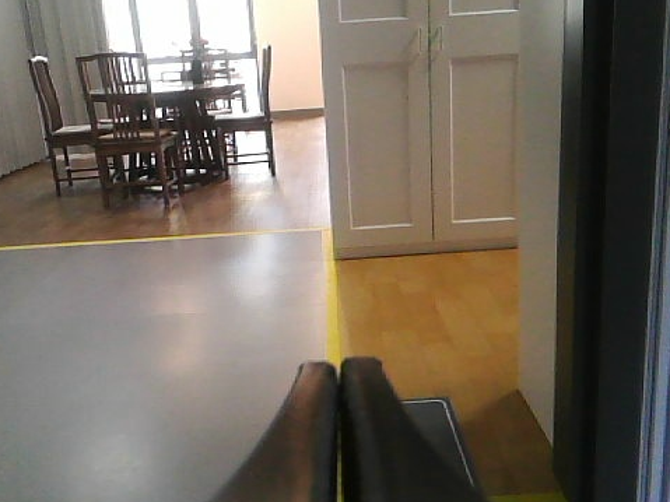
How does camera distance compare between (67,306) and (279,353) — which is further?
(67,306)

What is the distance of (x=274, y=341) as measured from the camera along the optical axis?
8.407 feet

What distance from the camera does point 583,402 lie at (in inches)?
23.66

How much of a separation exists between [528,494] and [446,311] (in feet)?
3.80

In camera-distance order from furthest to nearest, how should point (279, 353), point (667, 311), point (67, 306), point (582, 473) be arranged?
1. point (67, 306)
2. point (279, 353)
3. point (582, 473)
4. point (667, 311)

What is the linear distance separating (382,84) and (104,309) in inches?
63.96

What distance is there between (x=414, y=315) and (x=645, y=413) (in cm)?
220.7

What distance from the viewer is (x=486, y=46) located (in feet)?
10.47

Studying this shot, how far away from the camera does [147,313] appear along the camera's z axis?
2922mm

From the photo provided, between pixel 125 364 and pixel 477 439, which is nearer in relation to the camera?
pixel 477 439

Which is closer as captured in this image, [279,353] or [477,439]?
[477,439]

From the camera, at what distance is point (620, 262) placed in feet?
1.74

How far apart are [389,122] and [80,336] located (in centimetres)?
168.3

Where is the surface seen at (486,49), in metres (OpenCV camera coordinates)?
(0.700, -0.936, 3.197)

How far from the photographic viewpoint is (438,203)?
3.44 metres

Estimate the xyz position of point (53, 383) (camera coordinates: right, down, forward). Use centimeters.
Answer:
(-95.0, 44.9, 237.2)

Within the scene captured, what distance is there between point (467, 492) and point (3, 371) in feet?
8.97

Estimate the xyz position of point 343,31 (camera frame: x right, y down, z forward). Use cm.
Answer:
(3.8, -101.6, 317.7)

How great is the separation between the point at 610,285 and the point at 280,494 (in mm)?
513

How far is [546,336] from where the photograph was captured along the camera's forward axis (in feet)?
5.97

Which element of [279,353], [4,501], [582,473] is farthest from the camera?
[279,353]

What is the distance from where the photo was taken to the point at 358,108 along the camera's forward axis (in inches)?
129.80

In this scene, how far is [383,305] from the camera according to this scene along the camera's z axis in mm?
2877
